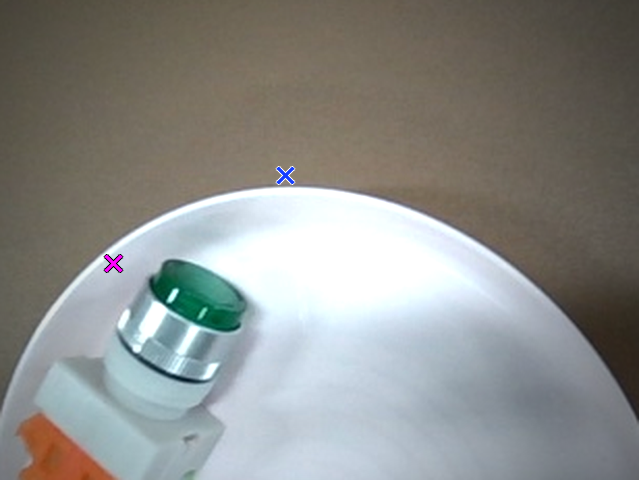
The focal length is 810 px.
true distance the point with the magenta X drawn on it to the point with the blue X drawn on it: 4.8 cm
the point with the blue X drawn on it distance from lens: 21.6 cm
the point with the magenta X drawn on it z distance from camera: 21.3 cm
